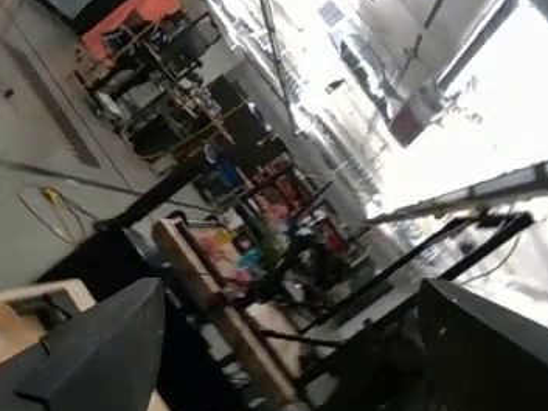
Question: camera to the spot at pixel (424, 27) distance pls
(Unit: m) Digits only.
Answer: 4.12

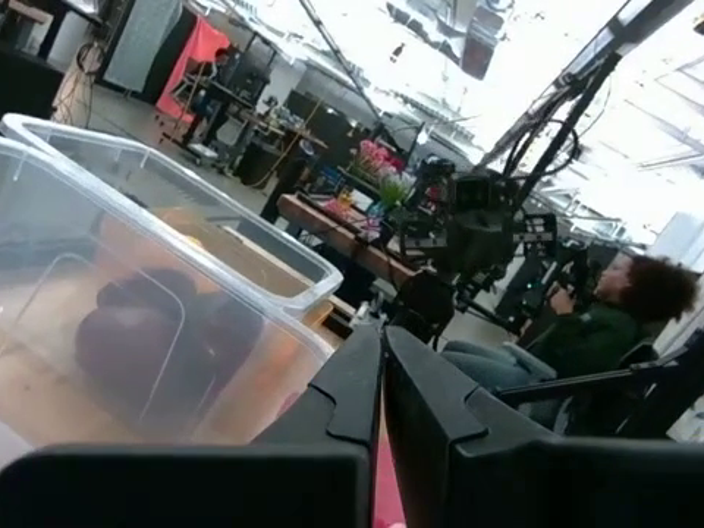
Question: camera to the spot at pixel (179, 167) distance pls
(Unit: m) Digits only.
Answer: 0.48

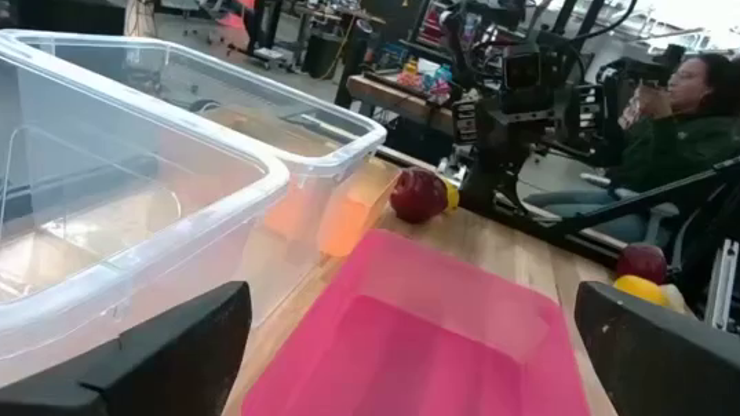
Question: camera to the spot at pixel (245, 143) distance pls
(Unit: m) Digits only.
Answer: 0.26

